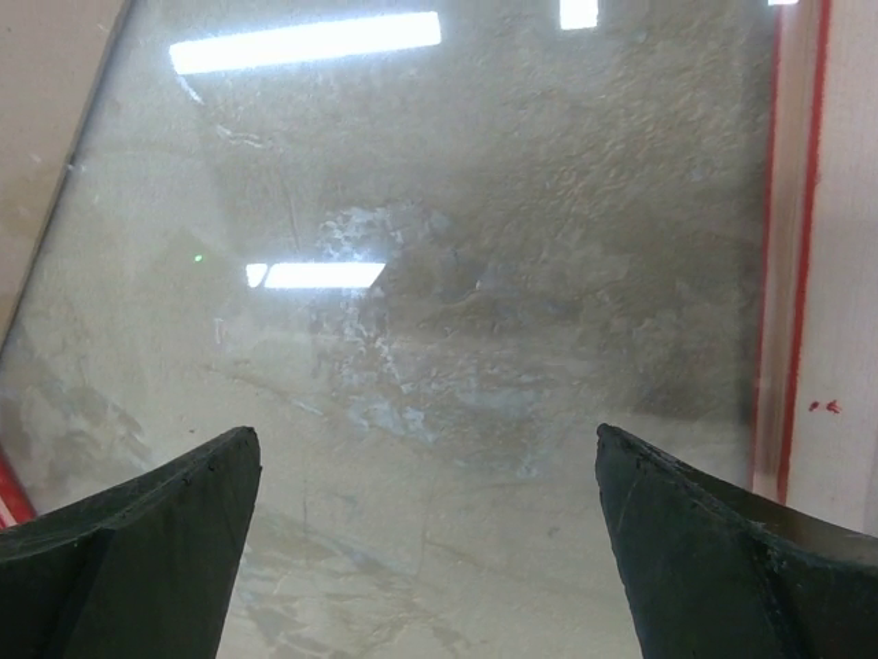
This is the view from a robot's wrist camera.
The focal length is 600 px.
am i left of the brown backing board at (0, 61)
no
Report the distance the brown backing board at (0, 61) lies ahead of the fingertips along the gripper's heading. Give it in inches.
3.7
